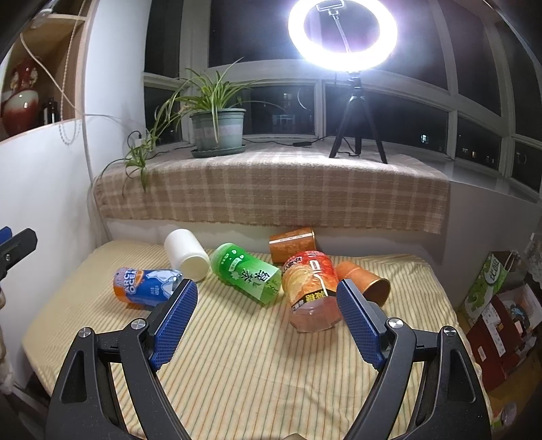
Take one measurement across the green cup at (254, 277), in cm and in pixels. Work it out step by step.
True size ≈ 12.5 cm
Opposite edges: (211, 254), (279, 291)
Size in the image = √((279 − 211)² + (291 − 254)²) = 77 px
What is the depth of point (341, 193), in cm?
36.3
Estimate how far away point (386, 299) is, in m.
0.263
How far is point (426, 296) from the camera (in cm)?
27.0
